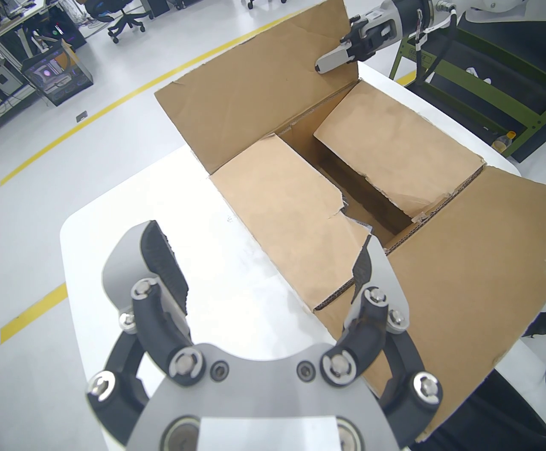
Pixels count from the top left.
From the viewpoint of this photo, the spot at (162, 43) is 83.5 inches away.
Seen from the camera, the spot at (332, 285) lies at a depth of 8.6 inches.
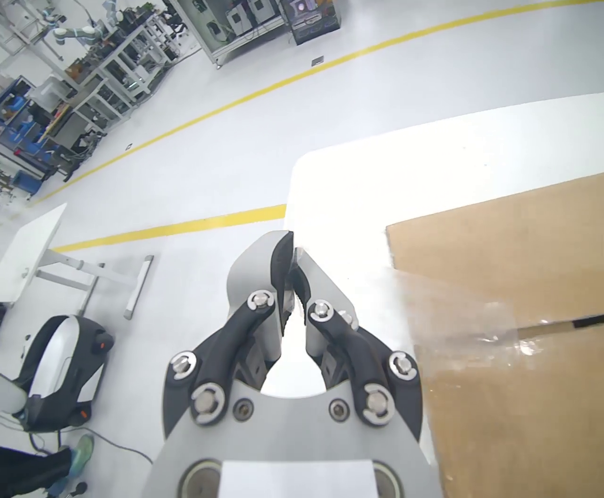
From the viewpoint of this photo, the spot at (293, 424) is 2.2 inches away.
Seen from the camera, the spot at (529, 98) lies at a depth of 40.4 inches.
